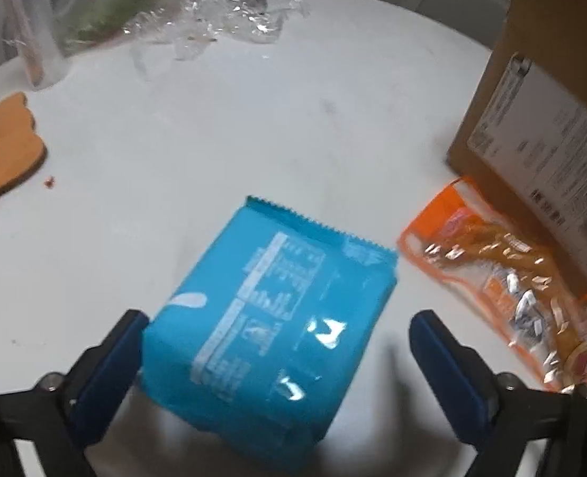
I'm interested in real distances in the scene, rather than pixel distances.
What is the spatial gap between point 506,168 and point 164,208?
0.210 meters

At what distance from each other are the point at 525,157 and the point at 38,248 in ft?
0.972

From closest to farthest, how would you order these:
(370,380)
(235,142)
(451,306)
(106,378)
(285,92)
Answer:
(106,378)
(370,380)
(451,306)
(235,142)
(285,92)

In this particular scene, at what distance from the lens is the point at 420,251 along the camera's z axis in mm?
166

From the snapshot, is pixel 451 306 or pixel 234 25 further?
pixel 234 25

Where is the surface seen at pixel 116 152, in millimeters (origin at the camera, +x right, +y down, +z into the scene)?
(-125, -59, 199)

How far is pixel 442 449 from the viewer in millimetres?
111

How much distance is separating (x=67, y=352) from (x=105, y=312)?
30 millimetres

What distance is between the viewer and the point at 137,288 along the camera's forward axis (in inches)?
5.75

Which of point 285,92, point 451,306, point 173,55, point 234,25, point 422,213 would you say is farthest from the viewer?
point 234,25

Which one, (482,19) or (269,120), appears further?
(482,19)

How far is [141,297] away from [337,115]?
0.189 m

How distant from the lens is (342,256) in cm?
12.0

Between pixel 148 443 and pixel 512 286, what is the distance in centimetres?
19.7

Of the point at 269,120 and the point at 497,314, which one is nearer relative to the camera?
the point at 497,314

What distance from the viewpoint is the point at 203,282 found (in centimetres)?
10.7

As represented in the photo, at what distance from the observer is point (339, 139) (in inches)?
8.64

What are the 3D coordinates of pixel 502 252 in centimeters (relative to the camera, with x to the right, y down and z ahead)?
(12.0, 1.0, 15.8)

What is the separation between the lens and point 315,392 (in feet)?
0.292

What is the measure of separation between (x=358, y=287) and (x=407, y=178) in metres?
0.119

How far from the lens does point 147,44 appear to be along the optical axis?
0.308 metres

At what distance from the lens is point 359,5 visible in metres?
0.447

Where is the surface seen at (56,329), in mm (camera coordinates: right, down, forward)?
(-119, 48, 127)
